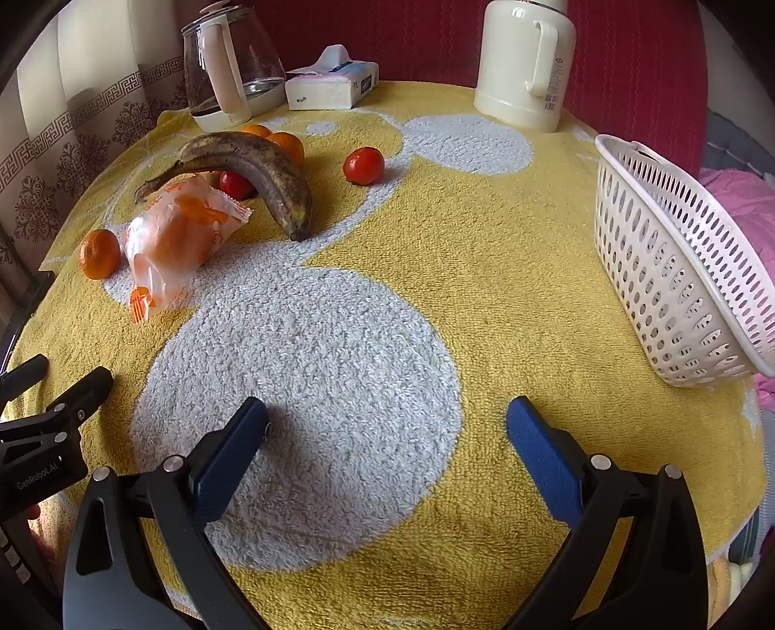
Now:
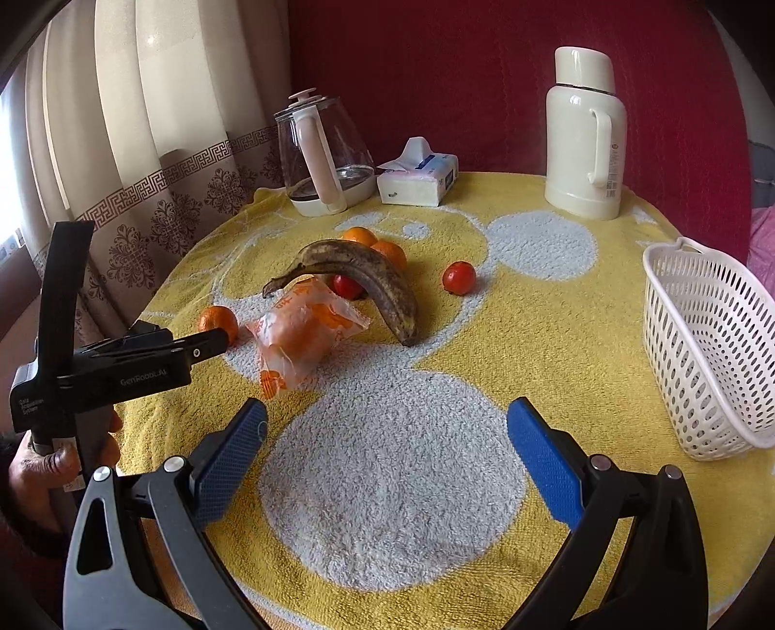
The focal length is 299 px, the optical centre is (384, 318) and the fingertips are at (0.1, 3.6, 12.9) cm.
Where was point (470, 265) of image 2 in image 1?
[377, 152]
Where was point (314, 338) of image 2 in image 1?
[184, 241]
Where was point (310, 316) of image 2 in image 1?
[177, 212]
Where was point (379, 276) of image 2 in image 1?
[265, 163]
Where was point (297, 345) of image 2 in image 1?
[164, 250]
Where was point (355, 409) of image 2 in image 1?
[231, 322]
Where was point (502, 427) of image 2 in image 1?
[420, 334]
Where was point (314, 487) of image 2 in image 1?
[186, 430]
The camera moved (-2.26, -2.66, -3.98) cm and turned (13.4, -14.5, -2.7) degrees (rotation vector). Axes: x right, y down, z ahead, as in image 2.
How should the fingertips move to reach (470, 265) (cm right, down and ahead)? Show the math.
Same point in image 1: (377, 152)
Lens distortion: too large to triangulate
Estimated depth ≈ 24.3 cm
Right of the camera ≈ 7.3 cm
Down from the camera ≈ -4.4 cm
Offset = (right, down, depth) − fingertips = (7.3, -4.4, 24.3) − (0.1, 3.6, 12.9) = (7.2, -8.0, 11.4) cm
Is that point where the fingertips would close? no
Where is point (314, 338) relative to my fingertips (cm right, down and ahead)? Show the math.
Same point in image 1: (184, 241)
Lens distortion: too large to triangulate
Estimated depth ≈ 20.2 cm
Right of the camera = (x − centre x) × depth ÷ focal length = (314 − 384) × 20.2 ÷ 299 = -4.7 cm
Down from the camera = (y − centre y) × depth ÷ focal length = (338 − 318) × 20.2 ÷ 299 = 1.4 cm
Offset = (right, down, depth) − fingertips = (-4.7, 1.4, 20.2) − (0.1, 3.6, 12.9) = (-4.8, -2.2, 7.3) cm
Is that point where the fingertips would close? no
